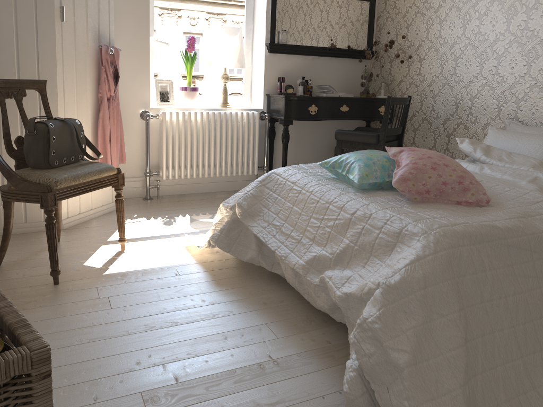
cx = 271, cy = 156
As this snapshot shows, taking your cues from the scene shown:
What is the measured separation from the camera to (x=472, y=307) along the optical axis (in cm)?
130

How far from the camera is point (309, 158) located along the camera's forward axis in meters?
4.27

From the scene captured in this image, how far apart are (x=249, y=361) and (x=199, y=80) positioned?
110 inches

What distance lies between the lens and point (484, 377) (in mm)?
1214

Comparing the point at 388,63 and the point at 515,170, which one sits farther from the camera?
the point at 388,63

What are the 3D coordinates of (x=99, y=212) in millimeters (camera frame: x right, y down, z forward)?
(-1143, 372, 3118)

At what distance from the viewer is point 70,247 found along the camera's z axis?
8.31ft

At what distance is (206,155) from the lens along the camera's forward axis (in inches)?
144

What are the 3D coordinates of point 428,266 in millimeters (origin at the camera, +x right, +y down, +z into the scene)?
(432, 304, 1287)

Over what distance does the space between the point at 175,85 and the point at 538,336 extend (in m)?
3.18

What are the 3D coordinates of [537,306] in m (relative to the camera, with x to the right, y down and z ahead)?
(0.79, 0.45, 1.39)

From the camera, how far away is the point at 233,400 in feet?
4.48

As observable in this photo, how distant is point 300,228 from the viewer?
6.33 feet

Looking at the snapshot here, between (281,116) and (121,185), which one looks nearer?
(121,185)

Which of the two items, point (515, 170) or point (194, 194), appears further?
point (194, 194)

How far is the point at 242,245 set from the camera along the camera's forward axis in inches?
88.4

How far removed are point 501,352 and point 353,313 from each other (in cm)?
41

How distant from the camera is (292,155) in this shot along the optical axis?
13.7ft

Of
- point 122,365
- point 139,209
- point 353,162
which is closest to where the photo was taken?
point 122,365

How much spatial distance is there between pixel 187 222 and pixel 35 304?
4.08ft

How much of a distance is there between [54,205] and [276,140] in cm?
231

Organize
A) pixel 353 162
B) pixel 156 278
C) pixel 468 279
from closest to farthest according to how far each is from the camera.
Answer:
pixel 468 279 < pixel 353 162 < pixel 156 278

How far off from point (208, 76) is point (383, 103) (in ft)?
4.98
